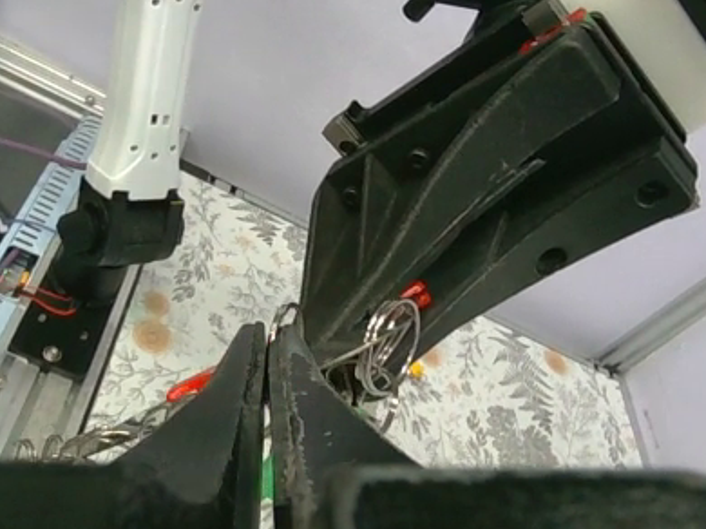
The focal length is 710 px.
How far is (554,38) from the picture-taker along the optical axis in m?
0.193

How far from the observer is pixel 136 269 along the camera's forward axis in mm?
706

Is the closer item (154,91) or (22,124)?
(154,91)

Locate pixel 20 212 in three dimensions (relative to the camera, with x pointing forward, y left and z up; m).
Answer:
(0.662, 0.325, 0.050)

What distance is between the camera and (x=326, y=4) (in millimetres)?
775

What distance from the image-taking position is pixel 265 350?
0.130m

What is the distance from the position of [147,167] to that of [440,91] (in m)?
0.361

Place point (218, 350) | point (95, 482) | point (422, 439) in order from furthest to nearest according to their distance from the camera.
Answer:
point (422, 439) > point (218, 350) > point (95, 482)

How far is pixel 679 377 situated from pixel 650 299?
113mm

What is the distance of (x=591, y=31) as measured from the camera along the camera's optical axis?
193 mm

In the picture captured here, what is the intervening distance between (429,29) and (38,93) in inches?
17.88

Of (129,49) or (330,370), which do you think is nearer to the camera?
(330,370)

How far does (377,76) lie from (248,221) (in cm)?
22.8

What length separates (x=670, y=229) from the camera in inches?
38.30

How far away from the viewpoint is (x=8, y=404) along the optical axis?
1.777 feet

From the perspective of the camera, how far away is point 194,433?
3.44 inches

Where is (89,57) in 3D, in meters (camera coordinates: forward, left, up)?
(0.822, 0.318, 0.251)
